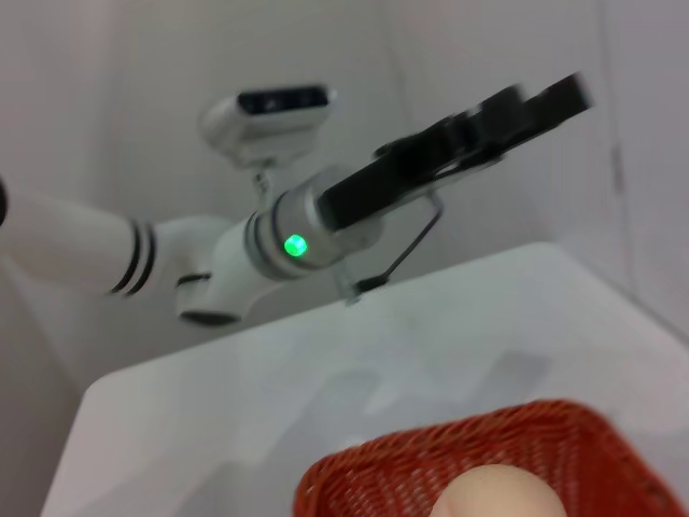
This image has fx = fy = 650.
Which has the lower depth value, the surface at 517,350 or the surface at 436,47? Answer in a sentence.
Measured from the camera, the closer of the surface at 517,350 and the surface at 436,47 is the surface at 517,350.
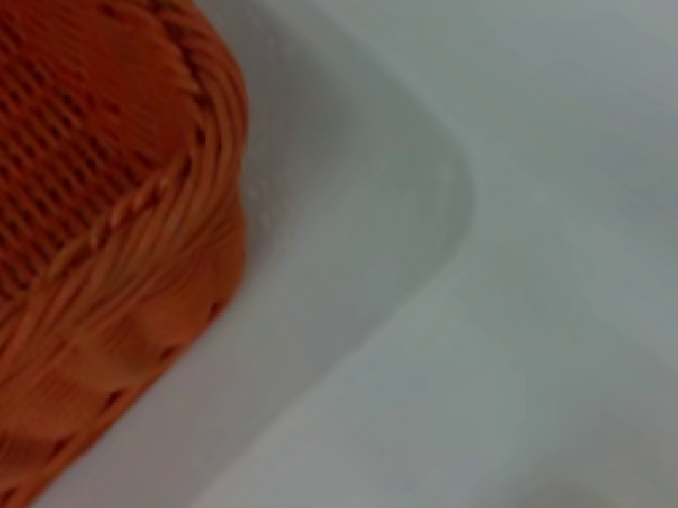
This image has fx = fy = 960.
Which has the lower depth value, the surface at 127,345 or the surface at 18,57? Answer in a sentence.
Measured from the camera, the closer of the surface at 127,345 and the surface at 18,57 is the surface at 127,345.
